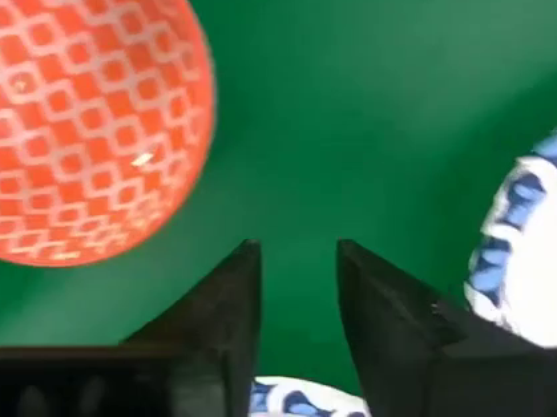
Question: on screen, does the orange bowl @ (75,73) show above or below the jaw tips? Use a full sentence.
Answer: The orange bowl @ (75,73) appears above the jaw tips in the camera image.

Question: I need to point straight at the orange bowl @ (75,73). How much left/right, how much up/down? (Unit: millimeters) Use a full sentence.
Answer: The end effector points straight at the orange bowl after shifting 83 mm to the left and 38 mm up.

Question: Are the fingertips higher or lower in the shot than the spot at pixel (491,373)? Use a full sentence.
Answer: In the shot, the fingertips appear higher than the spot at pixel (491,373).

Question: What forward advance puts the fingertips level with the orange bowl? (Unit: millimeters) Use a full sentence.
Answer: Looking down the gripper's axis, the fingertips are behind the orange bowl by 75 mm.

